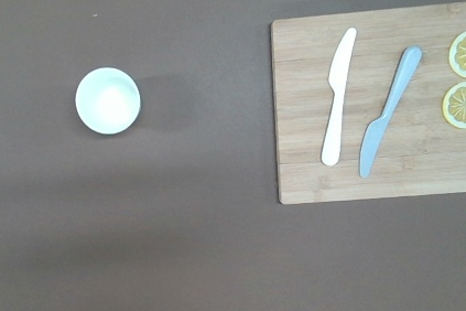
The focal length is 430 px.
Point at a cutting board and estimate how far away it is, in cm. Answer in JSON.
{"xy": [425, 156], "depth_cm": 55.4}
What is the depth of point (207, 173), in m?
0.588
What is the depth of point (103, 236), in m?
0.610
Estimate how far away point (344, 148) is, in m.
0.557
